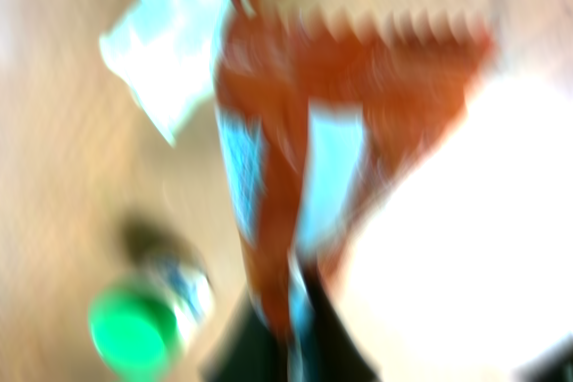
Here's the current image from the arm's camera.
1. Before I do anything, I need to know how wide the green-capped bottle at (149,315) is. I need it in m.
0.061
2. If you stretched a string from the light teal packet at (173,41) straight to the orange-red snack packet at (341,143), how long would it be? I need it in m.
0.238
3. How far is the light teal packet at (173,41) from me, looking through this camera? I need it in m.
0.270
